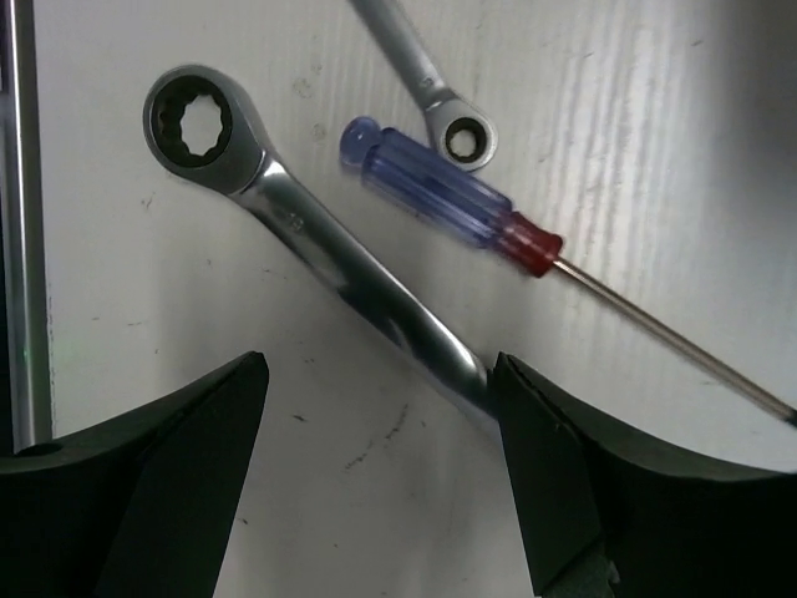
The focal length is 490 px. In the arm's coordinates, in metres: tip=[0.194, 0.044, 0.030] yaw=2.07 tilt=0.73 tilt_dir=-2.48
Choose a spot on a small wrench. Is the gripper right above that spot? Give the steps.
Small wrench: pixel (431, 80)
Going straight down, the gripper lands at: (387, 346)
Offset right in the image ≈ 0.012 m
Offset up in the image ≈ 0.085 m
Image right, in the arm's axes = (cos(yaw), sin(yaw)) = (cos(2.07), sin(2.07)) = (-0.479, 0.878)
Image up, in the arm's axes = (-sin(yaw), cos(yaw)) = (-0.878, -0.479)
Move = offset right · image right + offset up · image up = 0.012 · (-0.479, 0.878) + 0.085 · (-0.878, -0.479) = (-0.080, -0.030) m
New position = tip + move = (0.194, 0.044) + (-0.080, -0.030) = (0.114, 0.014) m
Length of the move = √((-0.080)² + (-0.030)²) = 0.085 m
Lined up (within 0.02 m)? 0.085 ≥ 0.02, so no
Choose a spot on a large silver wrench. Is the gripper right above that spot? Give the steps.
Large silver wrench: pixel (313, 242)
Going straight down, the gripper lands at: (387, 346)
Offset right in the image ≈ -0.026 m
Offset up in the image ≈ 0.034 m
Image right, in the arm's axes = (cos(yaw), sin(yaw)) = (cos(2.07), sin(2.07)) = (-0.479, 0.878)
Image up, in the arm's axes = (-sin(yaw), cos(yaw)) = (-0.878, -0.479)
Move = offset right · image right + offset up · image up = -0.026 · (-0.479, 0.878) + 0.034 · (-0.878, -0.479) = (-0.017, -0.039) m
New position = tip + move = (0.194, 0.044) + (-0.017, -0.039) = (0.177, 0.005) m
Length of the move = √((-0.017)² + (-0.039)²) = 0.043 m
Lined up (within 0.02 m)? 0.043 ≥ 0.02, so no
